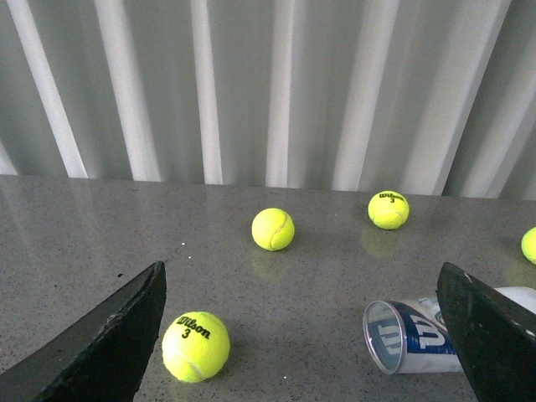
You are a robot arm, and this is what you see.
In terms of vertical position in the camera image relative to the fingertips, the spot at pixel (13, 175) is further up.
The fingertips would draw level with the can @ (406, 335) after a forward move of 13.2 centimetres.
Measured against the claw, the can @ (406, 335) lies right.
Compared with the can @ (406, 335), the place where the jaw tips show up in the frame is higher.
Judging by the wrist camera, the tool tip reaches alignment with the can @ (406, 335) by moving down.
